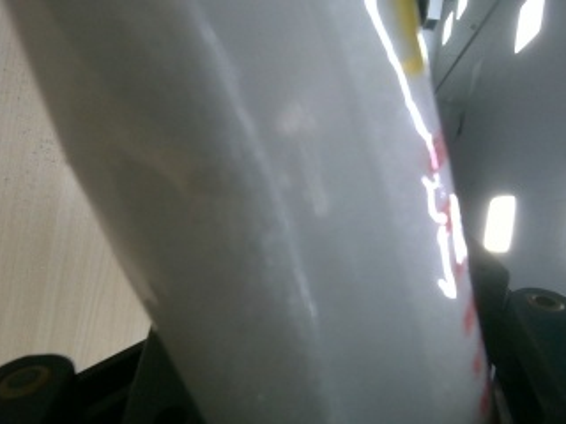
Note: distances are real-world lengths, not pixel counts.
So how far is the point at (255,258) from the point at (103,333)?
284 mm
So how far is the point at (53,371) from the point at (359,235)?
56 mm
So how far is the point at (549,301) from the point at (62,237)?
242 mm
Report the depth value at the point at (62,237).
232 mm
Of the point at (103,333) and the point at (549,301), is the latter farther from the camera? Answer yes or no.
no
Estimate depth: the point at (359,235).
57 mm
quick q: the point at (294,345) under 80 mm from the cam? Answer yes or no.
yes
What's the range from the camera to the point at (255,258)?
56 mm
